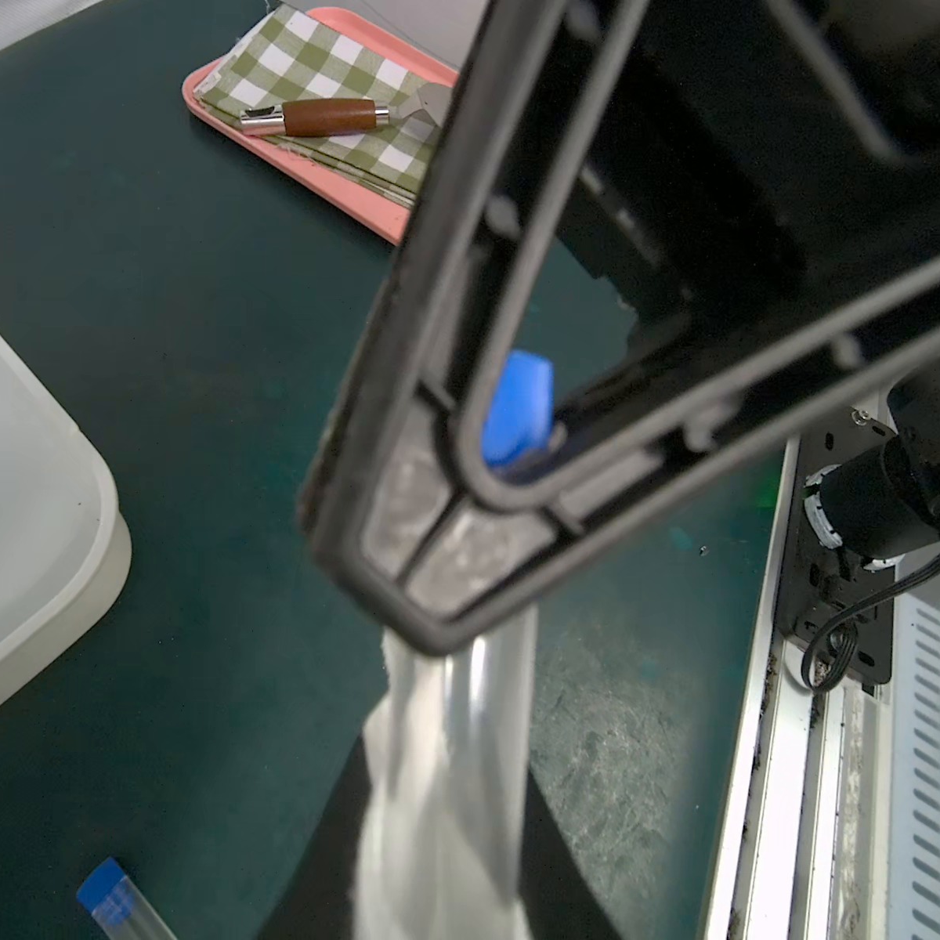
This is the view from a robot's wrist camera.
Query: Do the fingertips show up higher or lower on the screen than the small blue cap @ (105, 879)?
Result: higher
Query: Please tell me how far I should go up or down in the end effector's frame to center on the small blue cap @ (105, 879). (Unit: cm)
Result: 16.1 down
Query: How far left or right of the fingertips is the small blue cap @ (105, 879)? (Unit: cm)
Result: 13.8 to the left
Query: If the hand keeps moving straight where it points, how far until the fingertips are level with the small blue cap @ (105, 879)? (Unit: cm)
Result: 5.9
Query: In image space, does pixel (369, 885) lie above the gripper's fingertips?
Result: no
